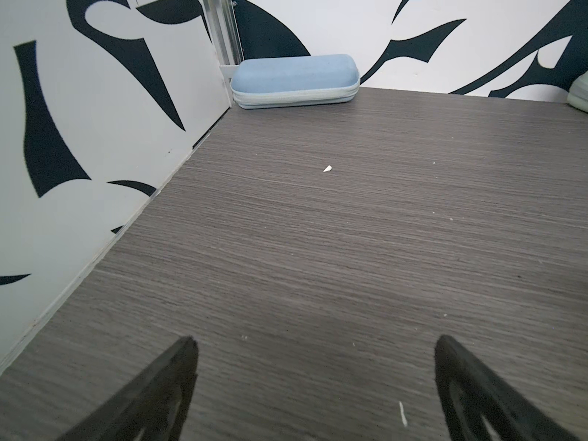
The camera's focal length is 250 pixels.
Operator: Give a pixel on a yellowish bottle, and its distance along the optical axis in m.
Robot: I'd need a view that shows the yellowish bottle, and this one doesn't.
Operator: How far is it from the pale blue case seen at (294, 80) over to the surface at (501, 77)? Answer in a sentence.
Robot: It comes to 0.310 metres.
